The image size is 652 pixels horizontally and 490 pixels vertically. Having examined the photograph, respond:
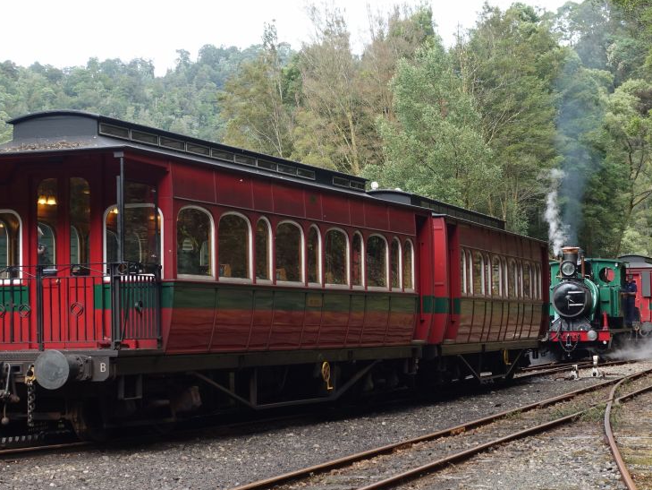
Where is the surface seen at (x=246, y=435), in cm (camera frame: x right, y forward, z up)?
(-97, 1287, -233)

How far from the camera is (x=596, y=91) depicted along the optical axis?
175 feet

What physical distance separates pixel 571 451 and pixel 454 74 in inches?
1209

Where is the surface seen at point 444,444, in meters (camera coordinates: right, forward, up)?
(1.37, 12.06, -2.30)

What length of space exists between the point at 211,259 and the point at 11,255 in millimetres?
2306

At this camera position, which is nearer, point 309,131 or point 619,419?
point 619,419

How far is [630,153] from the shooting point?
54562mm

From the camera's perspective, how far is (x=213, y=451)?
11397 millimetres

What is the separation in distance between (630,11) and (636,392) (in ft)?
44.9

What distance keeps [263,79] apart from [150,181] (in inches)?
1735

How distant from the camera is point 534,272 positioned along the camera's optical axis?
23.8 m

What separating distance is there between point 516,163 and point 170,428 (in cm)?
3197

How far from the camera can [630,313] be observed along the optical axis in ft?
109

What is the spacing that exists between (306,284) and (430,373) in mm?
6047

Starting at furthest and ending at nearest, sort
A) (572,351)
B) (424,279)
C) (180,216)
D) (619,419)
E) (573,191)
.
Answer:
(573,191) > (572,351) > (424,279) > (619,419) > (180,216)

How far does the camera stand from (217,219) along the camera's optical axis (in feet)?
39.7

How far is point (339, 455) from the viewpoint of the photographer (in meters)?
11.3

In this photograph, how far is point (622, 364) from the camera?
29.2 meters

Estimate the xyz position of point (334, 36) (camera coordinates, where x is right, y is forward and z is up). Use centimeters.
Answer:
(36, 4660, 940)

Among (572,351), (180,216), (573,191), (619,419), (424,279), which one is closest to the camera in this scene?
(180,216)

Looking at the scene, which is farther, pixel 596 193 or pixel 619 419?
pixel 596 193

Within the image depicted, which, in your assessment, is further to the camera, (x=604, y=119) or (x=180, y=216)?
(x=604, y=119)

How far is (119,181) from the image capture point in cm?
1062
